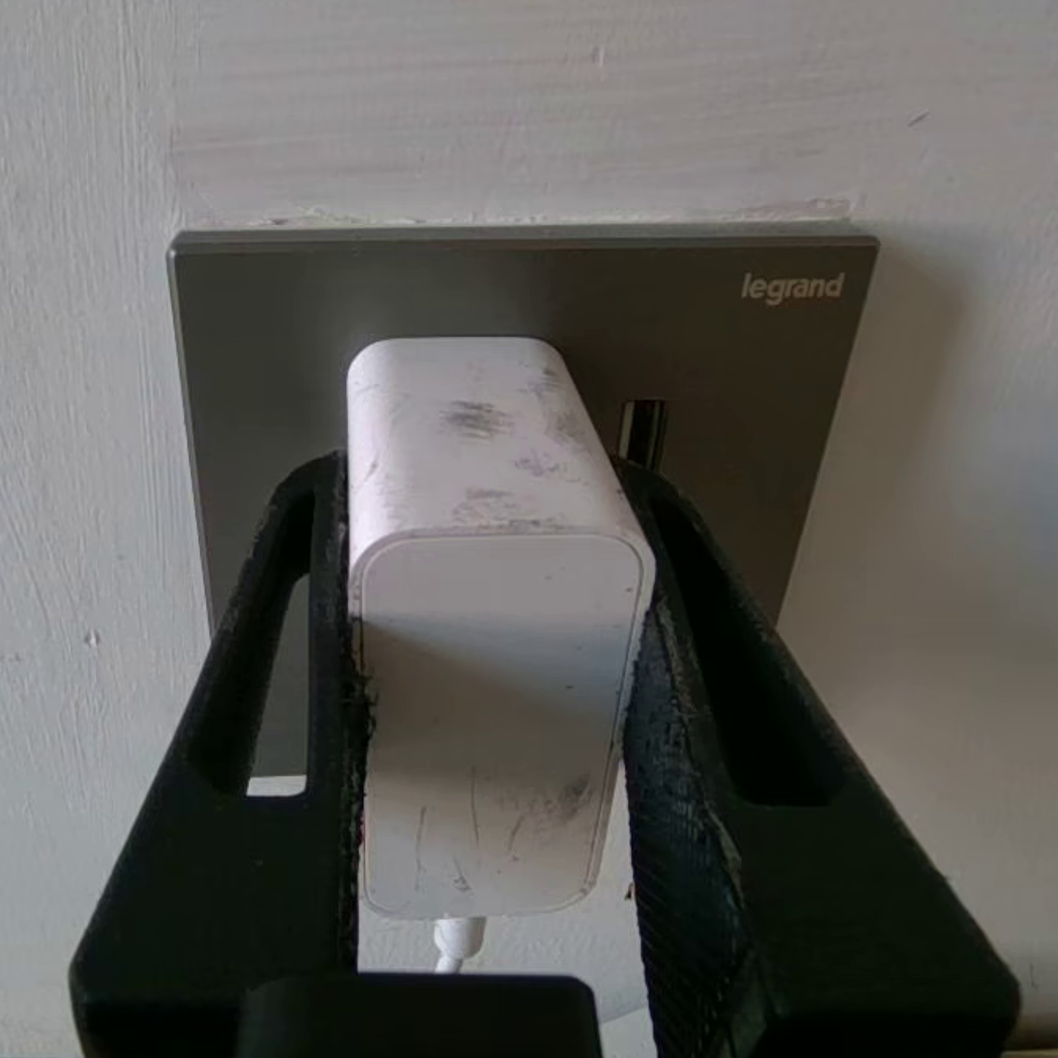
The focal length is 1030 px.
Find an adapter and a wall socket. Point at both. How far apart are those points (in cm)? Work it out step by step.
Adapter: pixel (490, 619), depth ≈ 10.0 cm
Wall socket: pixel (737, 364), depth ≈ 13.2 cm
Offset in the image plane ≈ 4.6 cm
Depth offset = 13.2 − 10.0 = 3.2 cm
Distance = √(offset in the image plane² + depth offset²) = √(4.6² + 3.2²) = 5.6 cm
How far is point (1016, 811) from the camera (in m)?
0.190
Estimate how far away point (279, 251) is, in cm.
12.2
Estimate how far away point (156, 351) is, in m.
0.135
